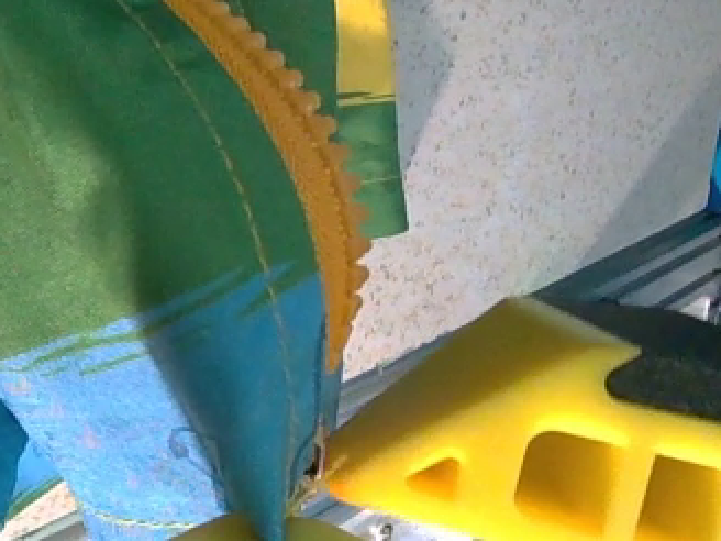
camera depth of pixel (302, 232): 109 millimeters
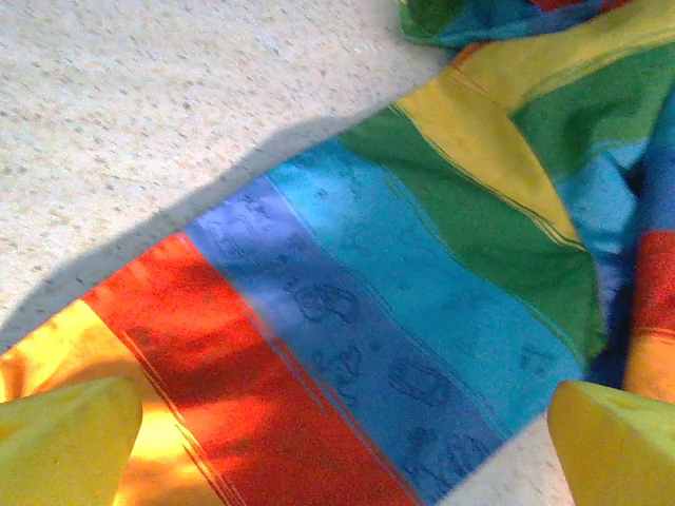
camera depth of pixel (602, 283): 220 millimeters
